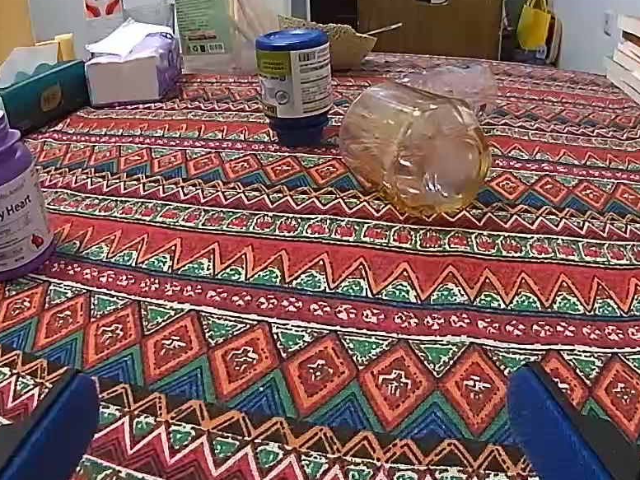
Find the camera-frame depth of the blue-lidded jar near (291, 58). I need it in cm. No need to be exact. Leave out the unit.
40

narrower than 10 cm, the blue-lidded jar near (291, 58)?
yes

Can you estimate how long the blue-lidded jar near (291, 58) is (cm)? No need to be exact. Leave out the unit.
10

